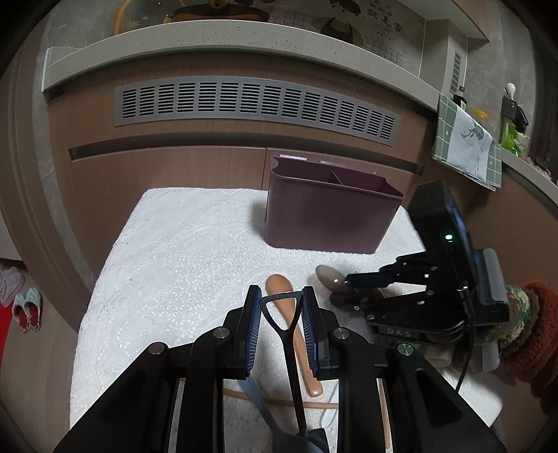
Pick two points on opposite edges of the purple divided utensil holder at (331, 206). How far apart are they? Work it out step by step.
Actual size ≈ 13.1 cm
Edge pixels: (329, 252), (339, 166)
Apparent size = √((339 − 329)² + (252 − 166)²) = 87 px
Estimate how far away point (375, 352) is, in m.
0.064
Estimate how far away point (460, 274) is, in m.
0.103
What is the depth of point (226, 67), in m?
0.273
